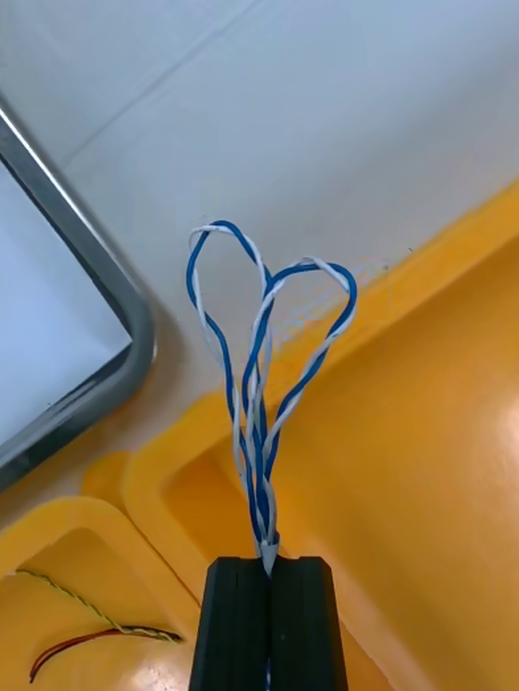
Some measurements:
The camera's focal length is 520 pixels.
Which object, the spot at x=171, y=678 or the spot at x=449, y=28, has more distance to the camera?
The spot at x=171, y=678 is further.
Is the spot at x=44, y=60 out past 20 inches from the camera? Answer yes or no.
no
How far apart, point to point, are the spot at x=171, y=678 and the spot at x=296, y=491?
It's about 5.5 inches.
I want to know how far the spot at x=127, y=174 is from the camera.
Estimated at 10.2 inches.
